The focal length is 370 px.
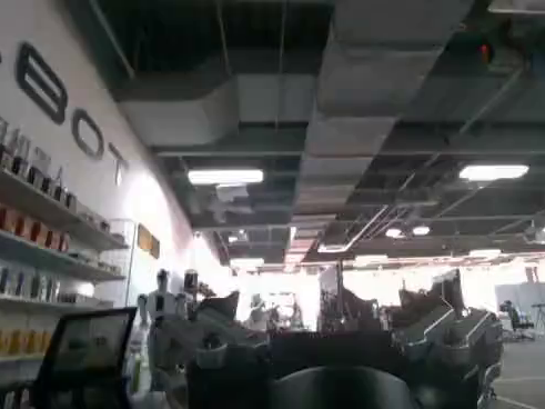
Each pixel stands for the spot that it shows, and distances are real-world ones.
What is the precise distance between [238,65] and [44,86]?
519mm

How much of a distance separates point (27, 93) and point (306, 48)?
2.381ft

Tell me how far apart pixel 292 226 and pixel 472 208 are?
3.292ft

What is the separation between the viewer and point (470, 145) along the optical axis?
1330 mm

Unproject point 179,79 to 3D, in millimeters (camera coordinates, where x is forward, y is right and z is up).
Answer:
(1192, -291, 393)

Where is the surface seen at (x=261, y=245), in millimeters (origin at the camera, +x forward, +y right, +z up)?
(2066, -58, -226)

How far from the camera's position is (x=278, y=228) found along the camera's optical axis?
6.745 ft

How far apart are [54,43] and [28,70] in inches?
5.38

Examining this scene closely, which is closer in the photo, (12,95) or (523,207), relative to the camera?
(12,95)

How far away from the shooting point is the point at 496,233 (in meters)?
1.972

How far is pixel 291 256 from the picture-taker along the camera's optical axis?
2046 millimetres

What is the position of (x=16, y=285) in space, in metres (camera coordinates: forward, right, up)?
(0.675, -0.446, -0.141)

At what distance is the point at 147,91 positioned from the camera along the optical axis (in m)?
1.194

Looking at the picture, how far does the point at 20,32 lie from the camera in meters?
0.786

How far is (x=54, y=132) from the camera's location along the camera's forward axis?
35.42 inches

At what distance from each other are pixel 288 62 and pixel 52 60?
603mm

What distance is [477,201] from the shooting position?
195.0 cm

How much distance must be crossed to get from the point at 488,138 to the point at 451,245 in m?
0.835

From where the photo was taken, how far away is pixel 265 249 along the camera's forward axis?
81.05 inches

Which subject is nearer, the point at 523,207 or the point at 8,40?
the point at 8,40
